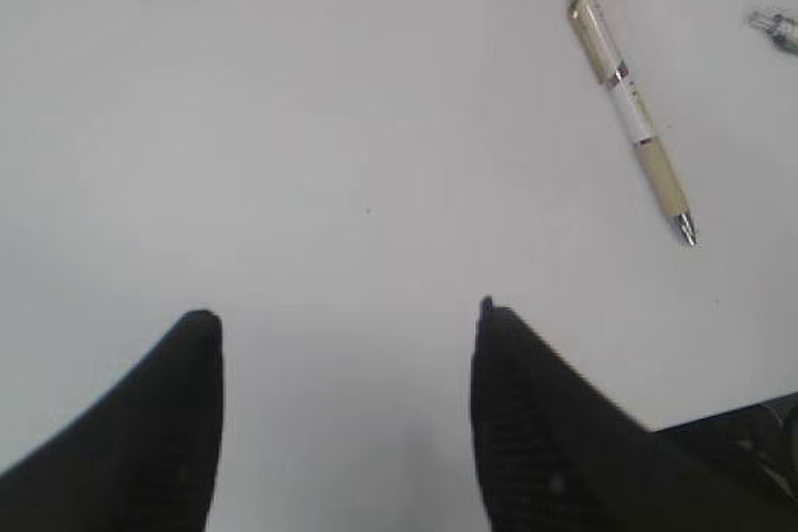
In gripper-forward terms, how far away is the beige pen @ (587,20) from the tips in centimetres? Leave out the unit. 28.2
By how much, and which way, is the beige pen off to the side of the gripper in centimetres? right by 12.3
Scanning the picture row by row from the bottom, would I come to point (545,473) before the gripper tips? yes
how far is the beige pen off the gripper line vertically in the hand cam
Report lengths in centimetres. up by 0.4
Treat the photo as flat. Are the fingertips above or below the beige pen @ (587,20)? below
